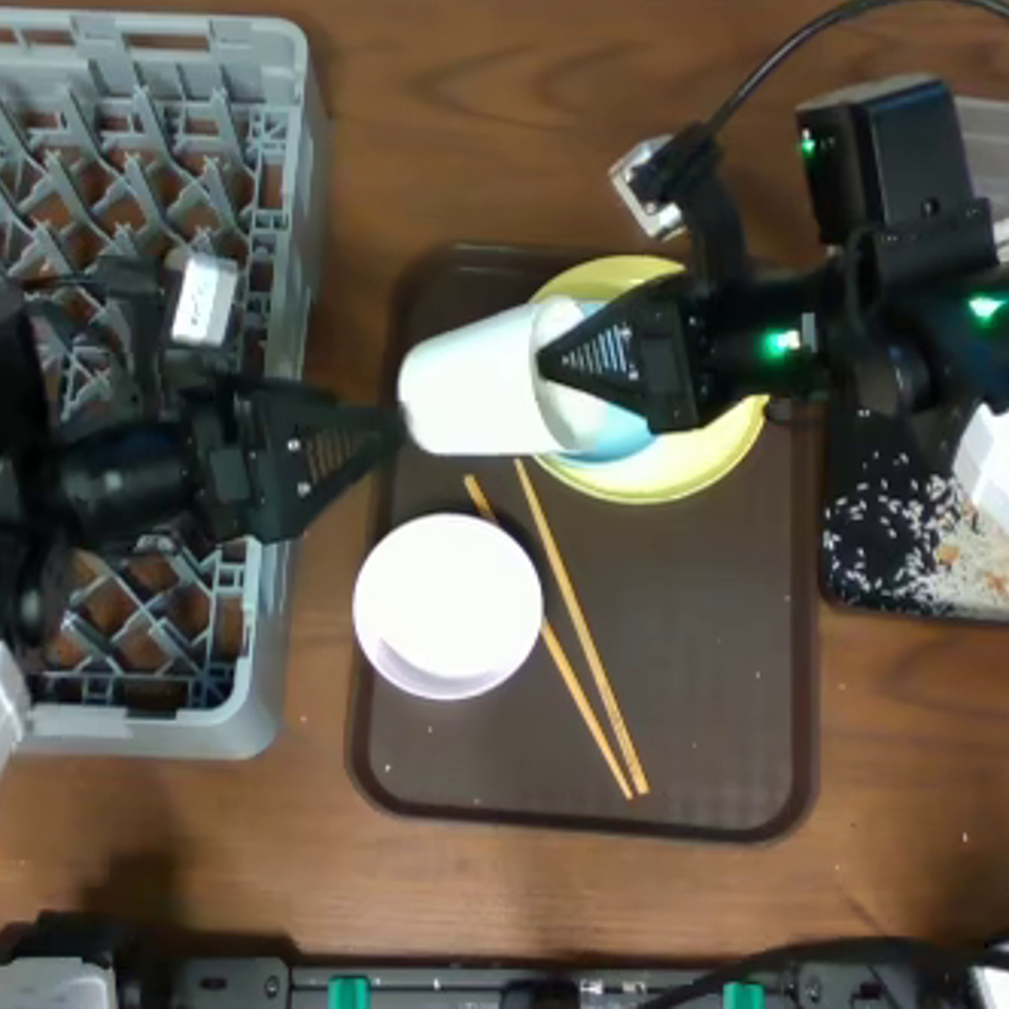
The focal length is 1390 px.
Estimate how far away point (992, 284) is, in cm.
52.5
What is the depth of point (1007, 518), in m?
0.515
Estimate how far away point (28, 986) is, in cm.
64.9
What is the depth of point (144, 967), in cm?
71.4
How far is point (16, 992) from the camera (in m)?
0.643
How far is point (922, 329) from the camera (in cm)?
52.2
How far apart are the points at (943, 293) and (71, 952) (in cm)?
50.5
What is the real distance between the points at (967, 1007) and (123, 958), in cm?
42.6
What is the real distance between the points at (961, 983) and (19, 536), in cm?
50.5
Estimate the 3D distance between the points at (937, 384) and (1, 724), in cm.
37.8
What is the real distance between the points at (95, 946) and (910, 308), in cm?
48.7
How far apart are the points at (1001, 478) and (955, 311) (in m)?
0.065
